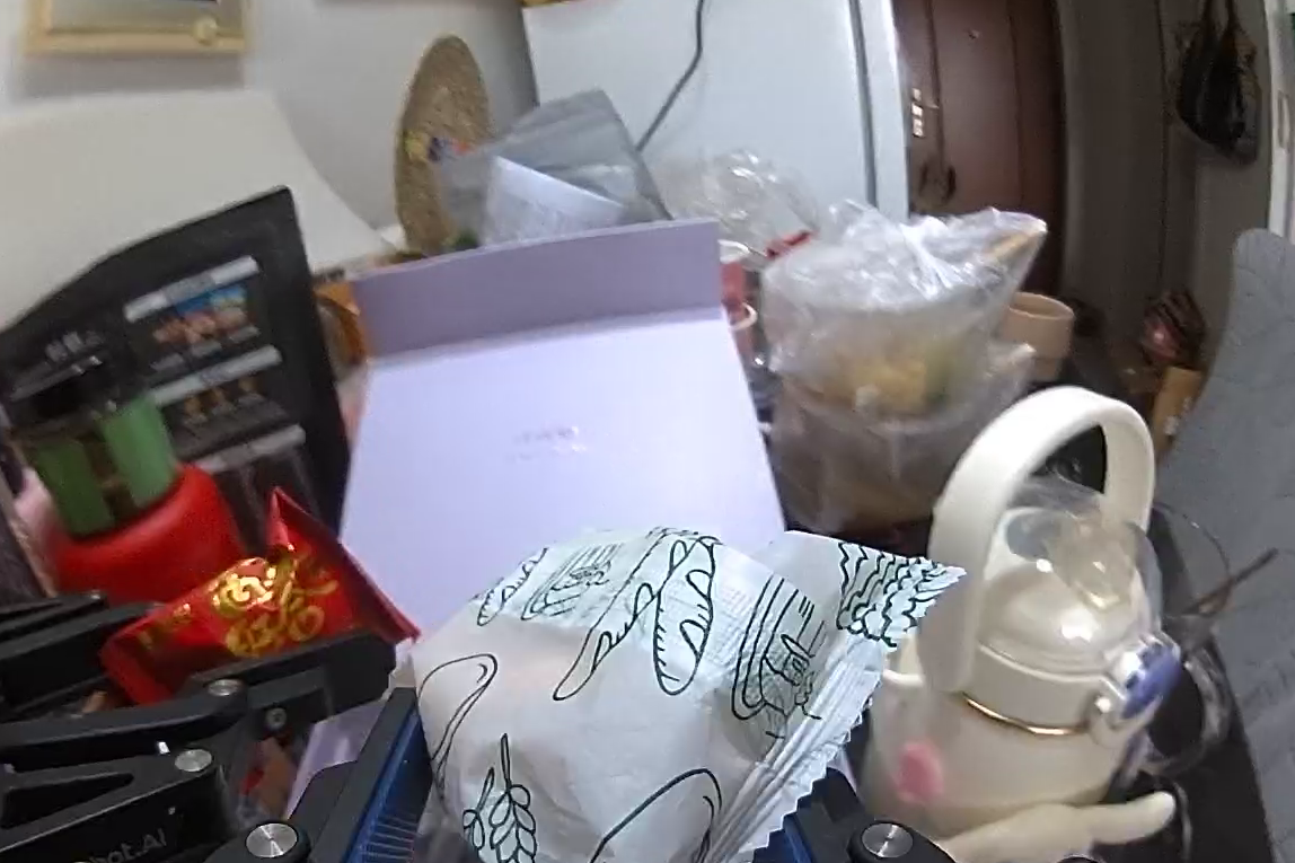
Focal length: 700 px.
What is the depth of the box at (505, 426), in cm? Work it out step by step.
Physical size: about 22.3 cm
Edges: (352, 461), (744, 373)
Size in pixels = sqrt((744 - 352)^2 + (461 - 373)^2) = 402 px
Depth = focal length * physical size / size in pixels = 700 * 22.3 / 402 = 38.8 cm
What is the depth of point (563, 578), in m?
0.111
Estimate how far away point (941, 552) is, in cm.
16.1
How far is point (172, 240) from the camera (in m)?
0.324
